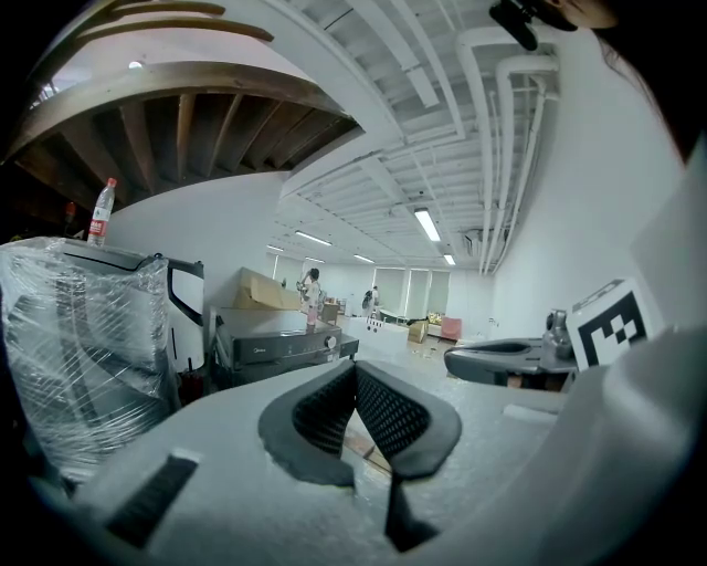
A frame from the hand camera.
Input: How far apart, point to point, are the washing machine @ [283, 348] and point [462, 355]? Report lengths in m.
Output: 0.70 m
Input: What's farther from the viewpoint: point [346, 166] or the washing machine @ [283, 348]?
Output: point [346, 166]
Input: Depth reading at point [204, 349]? Report lengths in m.
Output: 1.11 m
Input: Estimate how far from the lens point [347, 305] is. Report lengths in m.
Output: 5.85 m
